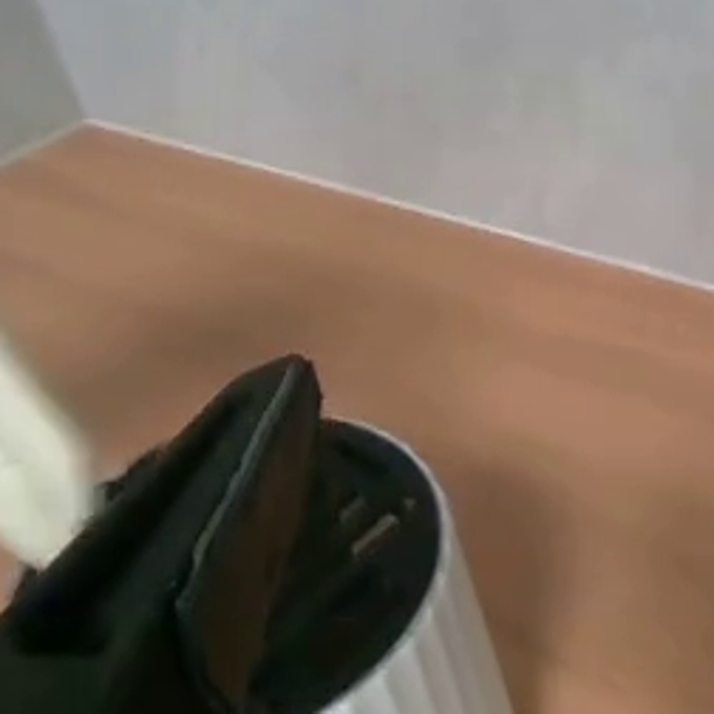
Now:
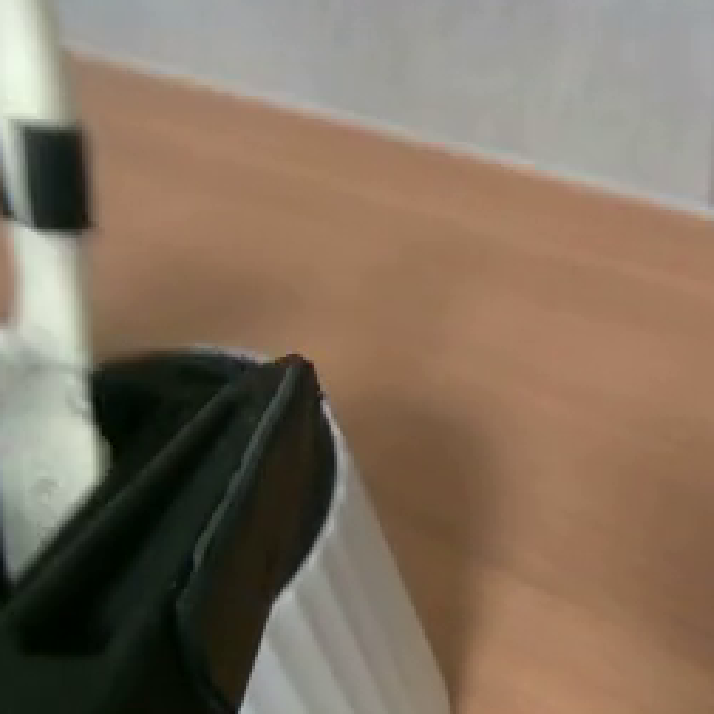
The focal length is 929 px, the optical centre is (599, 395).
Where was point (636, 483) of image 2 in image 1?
[657, 561]
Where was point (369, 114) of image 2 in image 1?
[395, 192]
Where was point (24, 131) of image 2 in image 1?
moved
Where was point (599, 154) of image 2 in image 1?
[618, 233]
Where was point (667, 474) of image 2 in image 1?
[688, 553]
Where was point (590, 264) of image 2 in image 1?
[610, 342]
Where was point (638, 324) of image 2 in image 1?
[658, 402]
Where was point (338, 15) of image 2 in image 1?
[368, 100]
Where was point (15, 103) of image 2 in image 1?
moved
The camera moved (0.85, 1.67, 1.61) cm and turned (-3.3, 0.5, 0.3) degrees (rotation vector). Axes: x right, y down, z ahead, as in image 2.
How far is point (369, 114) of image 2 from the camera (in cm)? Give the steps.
In image 1: (395, 192)
Lens distortion: small
Without the rotation = (395, 192) rotated by (3.3, -0.5, -0.3) degrees = (382, 136)
Disparity in y = 136 − 114 = 22 px
Pixels from centre = 136 − 395 = -259 px
Depth = (focal length × move down − pixels from centre × move ahead) / disparity = (929 × 1.67 − (-259) × 1.61) / 22 = (1551.43 − (-416.99)) / 22 = 1968.42 / 22 = 89.5 cm
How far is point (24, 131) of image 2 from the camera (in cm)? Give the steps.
In image 1: it moved, so can't triangulate
Estimated depth ≈ 25.1 cm
